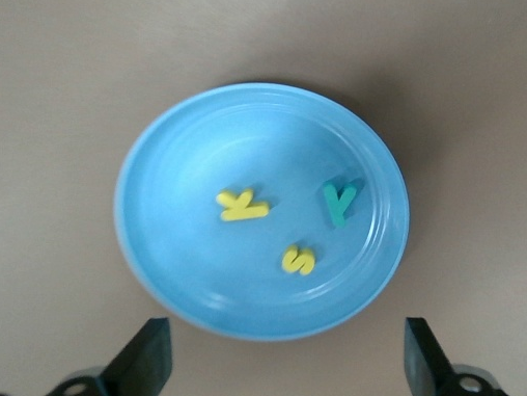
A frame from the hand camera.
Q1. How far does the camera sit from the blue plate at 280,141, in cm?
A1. around 27.2 cm

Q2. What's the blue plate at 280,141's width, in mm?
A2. around 197 mm

